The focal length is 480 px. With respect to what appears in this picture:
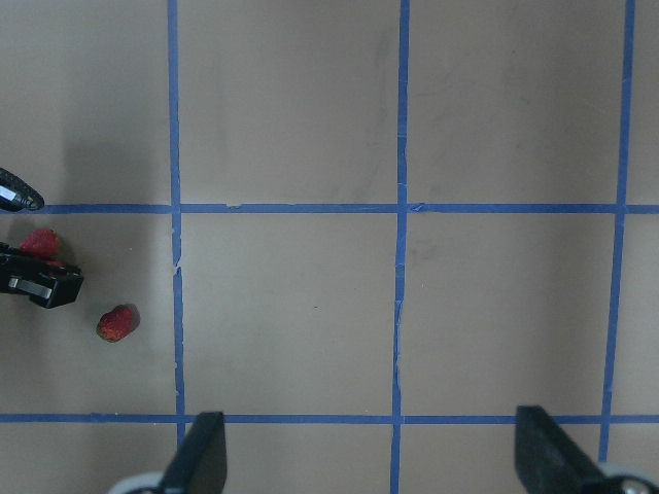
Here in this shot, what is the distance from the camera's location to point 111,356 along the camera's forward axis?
533 mm

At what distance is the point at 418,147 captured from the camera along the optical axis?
0.51 meters

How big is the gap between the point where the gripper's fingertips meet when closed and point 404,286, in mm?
372

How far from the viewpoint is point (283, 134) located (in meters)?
0.51

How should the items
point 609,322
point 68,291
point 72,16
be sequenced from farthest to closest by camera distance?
point 609,322, point 72,16, point 68,291

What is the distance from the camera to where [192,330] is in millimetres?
531

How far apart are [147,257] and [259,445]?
0.25m

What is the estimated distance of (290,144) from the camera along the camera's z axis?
510 millimetres

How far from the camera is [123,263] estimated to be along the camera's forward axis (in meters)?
0.52

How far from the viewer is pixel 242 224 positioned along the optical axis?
1.701ft

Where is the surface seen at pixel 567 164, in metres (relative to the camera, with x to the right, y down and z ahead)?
(0.254, -0.091, 0.512)

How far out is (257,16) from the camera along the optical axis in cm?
49.6

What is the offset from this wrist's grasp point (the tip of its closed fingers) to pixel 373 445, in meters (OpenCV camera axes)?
(0.036, 0.166, 0.385)

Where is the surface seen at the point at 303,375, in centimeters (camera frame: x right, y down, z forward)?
(-3.1, 14.2, 53.6)

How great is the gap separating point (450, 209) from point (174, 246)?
0.30m

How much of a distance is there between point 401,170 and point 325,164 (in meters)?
0.08

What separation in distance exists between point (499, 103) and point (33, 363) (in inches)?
23.09

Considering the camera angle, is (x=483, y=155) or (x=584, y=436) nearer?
(x=483, y=155)

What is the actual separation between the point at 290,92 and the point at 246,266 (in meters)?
0.19

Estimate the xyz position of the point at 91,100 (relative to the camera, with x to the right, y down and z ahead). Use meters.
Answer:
(-0.254, -0.157, 0.504)

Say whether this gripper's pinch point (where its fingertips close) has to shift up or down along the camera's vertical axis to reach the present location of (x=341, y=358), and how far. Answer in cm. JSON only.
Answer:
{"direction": "down", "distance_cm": 6.5}

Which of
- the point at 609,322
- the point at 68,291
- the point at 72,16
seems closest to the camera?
the point at 68,291

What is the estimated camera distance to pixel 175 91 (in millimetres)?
504

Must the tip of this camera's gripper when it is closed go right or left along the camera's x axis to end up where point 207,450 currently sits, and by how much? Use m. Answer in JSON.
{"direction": "left", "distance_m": 0.045}

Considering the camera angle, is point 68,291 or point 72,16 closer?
point 68,291

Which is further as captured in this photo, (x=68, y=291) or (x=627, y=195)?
(x=627, y=195)

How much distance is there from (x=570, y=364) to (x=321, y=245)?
310 millimetres
